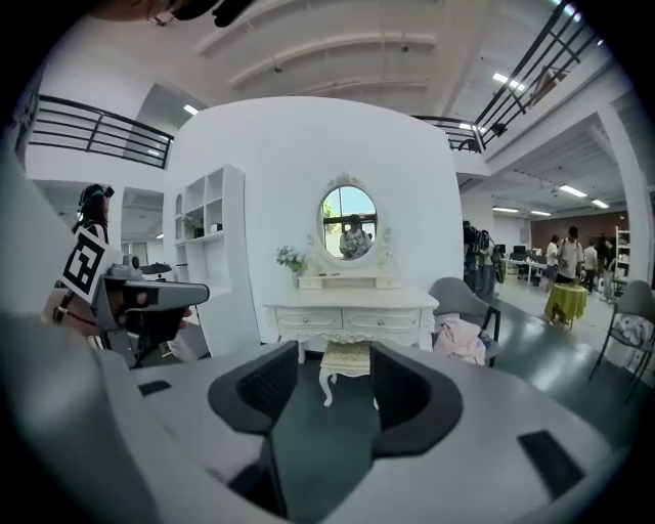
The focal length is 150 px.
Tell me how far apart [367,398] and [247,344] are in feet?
3.88

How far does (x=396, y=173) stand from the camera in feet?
3.21

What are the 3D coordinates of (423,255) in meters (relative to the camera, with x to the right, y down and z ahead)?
(0.680, -0.077, 1.015)

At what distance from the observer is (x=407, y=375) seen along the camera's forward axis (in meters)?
0.06

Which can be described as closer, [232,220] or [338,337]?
[338,337]

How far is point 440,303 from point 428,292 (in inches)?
4.88

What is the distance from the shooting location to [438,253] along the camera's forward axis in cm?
99.1

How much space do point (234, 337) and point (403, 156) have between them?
2.05 metres

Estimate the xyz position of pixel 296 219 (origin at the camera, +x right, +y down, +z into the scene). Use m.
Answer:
(-0.263, -0.374, 1.199)

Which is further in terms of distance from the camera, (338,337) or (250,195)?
(250,195)

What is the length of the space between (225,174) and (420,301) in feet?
5.68

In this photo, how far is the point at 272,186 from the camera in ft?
4.01

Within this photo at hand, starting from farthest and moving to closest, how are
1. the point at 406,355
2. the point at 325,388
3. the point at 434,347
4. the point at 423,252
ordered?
the point at 423,252 > the point at 325,388 > the point at 434,347 > the point at 406,355

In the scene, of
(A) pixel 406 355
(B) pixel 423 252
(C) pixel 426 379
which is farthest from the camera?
(B) pixel 423 252

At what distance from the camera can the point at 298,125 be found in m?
1.10

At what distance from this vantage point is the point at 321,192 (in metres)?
1.11

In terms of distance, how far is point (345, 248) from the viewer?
3.765ft

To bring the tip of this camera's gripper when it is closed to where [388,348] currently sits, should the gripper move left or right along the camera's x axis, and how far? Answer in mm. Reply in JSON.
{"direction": "right", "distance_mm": 45}

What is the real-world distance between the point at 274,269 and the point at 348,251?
66.4cm

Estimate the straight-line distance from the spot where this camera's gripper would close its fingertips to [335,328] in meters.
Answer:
0.76

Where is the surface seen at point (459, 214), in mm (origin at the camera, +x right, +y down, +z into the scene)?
(972, -386, 925)

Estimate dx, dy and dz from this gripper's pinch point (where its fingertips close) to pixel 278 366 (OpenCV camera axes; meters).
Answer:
(-0.025, 0.011, -0.021)

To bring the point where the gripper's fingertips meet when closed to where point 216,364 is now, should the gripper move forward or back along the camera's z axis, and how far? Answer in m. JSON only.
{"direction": "back", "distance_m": 0.047}

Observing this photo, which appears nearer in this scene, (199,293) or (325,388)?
(199,293)

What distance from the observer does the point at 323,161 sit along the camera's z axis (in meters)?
1.08

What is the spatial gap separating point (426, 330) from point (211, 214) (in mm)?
1892

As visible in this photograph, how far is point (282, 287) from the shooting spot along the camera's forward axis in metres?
1.32
